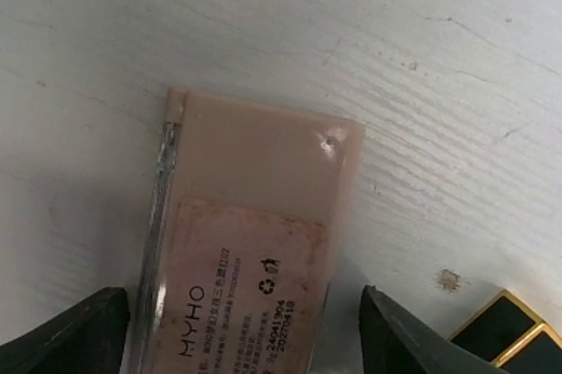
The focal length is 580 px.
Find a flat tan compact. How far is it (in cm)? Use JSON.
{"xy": [244, 195], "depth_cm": 13.3}
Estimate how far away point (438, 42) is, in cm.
13.4
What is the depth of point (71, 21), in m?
0.133
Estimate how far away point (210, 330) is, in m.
0.140
